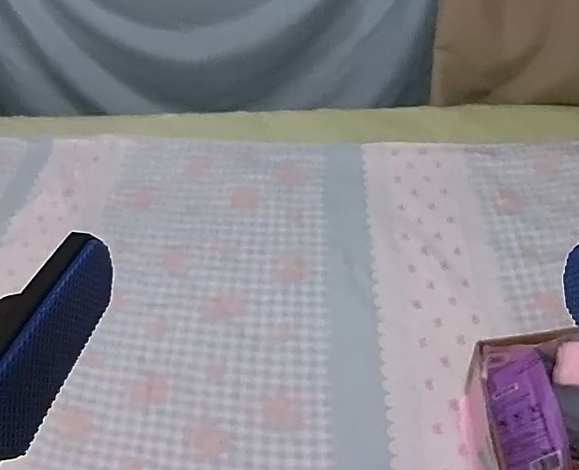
**Determine whether the surface at column 435, row 124 is positioned at a distance of less than 2000 mm from the camera.
a: Yes
b: No**
a: Yes

**Looking at this photo, what's the depth of the surface at column 110, row 321?
a: 1476 mm
b: 699 mm
c: 3114 mm**
b: 699 mm

**dist the surface at column 47, row 97 to the surface at column 246, row 415?
a: 5616 mm
b: 3166 mm
c: 1006 mm
d: 1785 mm**
c: 1006 mm

**Estimate the distance from the camera to the surface at column 246, row 415.
a: 1017 mm
b: 1709 mm
c: 604 mm**
c: 604 mm

**nearer the camera? the surface at column 531, row 253 or the surface at column 233, row 65
a: the surface at column 531, row 253
b: the surface at column 233, row 65**
a: the surface at column 531, row 253

